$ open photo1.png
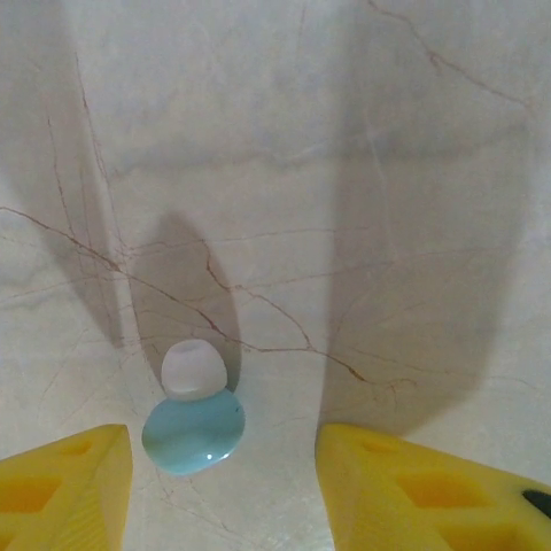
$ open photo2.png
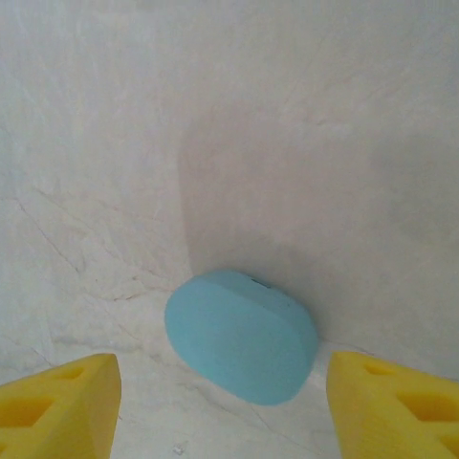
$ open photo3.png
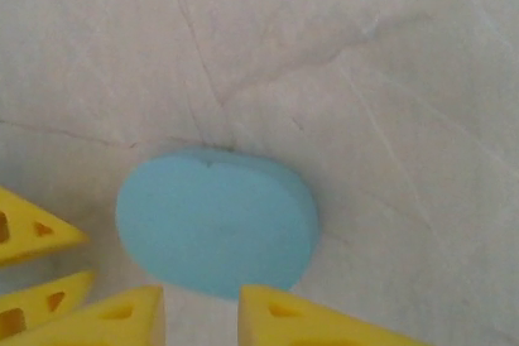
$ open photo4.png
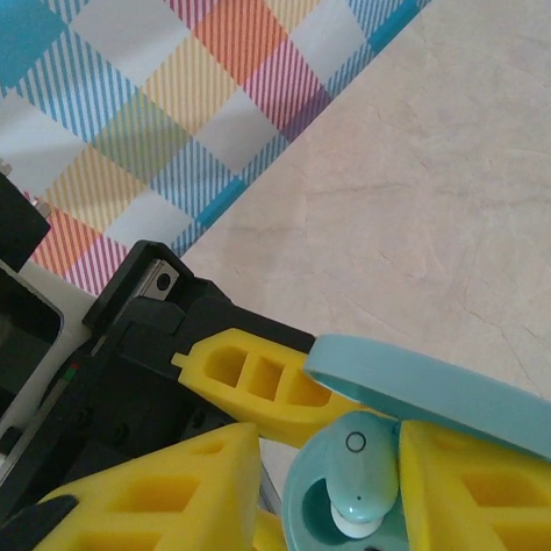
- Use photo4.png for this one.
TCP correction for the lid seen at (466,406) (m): 0.022 to the right, then 0.022 up
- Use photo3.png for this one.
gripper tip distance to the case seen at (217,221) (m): 0.047
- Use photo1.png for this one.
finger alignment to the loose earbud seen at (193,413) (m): 0.006 to the left, then 0.010 up
